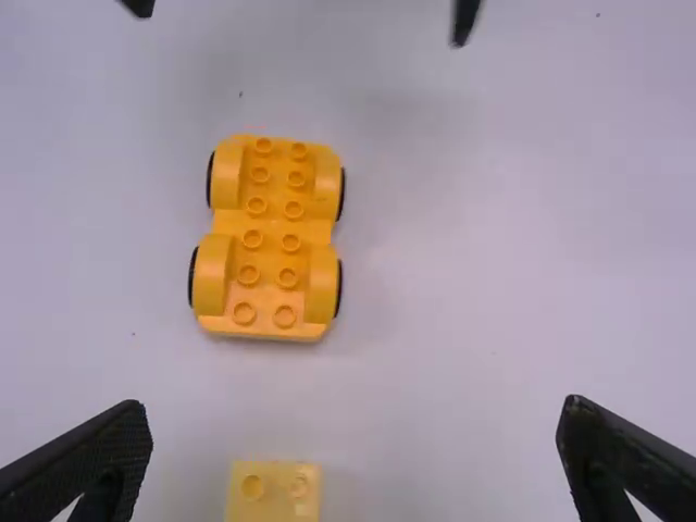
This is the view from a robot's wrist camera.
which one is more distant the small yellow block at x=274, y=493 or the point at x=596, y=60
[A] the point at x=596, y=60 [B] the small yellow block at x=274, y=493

A

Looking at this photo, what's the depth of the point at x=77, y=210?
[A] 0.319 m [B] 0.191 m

B

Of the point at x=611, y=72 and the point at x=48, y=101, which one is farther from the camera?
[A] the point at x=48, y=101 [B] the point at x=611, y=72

B

